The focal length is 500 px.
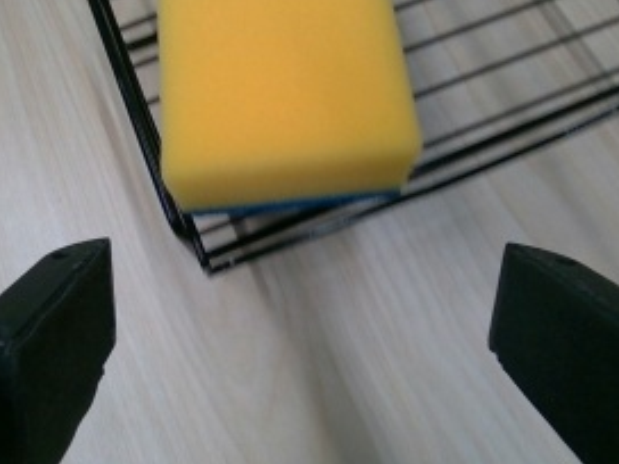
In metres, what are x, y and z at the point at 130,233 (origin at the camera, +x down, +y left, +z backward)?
(0.000, 0.072, -0.193)

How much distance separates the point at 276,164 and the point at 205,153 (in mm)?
19

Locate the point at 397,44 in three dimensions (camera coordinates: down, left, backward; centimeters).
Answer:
(-5.5, -2.5, -14.7)

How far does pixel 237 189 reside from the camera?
136 mm

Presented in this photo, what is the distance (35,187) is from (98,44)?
0.07 meters

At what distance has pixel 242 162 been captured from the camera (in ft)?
0.43

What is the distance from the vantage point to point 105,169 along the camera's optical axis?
0.20 m

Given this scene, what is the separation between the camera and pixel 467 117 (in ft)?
0.70

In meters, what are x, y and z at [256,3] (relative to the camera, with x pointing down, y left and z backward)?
(-0.067, 0.016, -0.144)

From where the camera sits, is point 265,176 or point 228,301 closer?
point 265,176

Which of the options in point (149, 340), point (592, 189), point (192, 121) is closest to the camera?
point (192, 121)

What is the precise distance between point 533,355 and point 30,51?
0.23m

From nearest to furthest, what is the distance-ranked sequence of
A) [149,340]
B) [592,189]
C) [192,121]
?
[192,121] → [149,340] → [592,189]

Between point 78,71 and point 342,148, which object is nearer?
point 342,148

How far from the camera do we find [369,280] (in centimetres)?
19.2

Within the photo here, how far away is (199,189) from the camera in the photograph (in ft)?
0.44

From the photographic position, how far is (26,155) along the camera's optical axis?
201 mm

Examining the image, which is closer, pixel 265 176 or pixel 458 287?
pixel 265 176

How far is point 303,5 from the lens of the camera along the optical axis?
14.5cm

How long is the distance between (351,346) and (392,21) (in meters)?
0.11

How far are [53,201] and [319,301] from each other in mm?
117

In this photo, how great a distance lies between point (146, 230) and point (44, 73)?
3.64 inches

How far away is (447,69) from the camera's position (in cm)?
22.0
